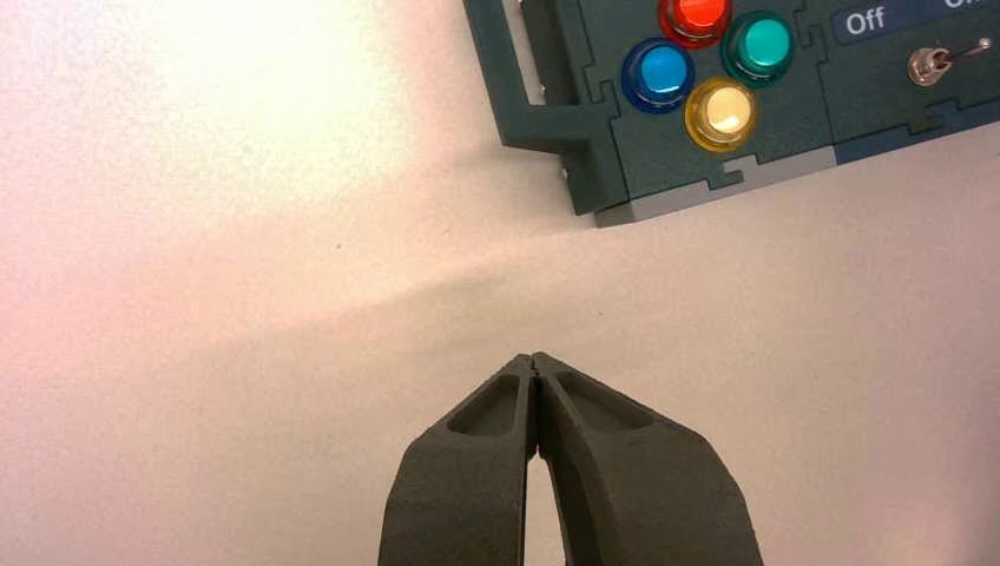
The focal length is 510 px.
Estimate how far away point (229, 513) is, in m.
0.316
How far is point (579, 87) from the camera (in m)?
0.223
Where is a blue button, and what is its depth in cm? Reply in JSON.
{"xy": [657, 71], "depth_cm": 21.6}
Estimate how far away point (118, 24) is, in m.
0.291
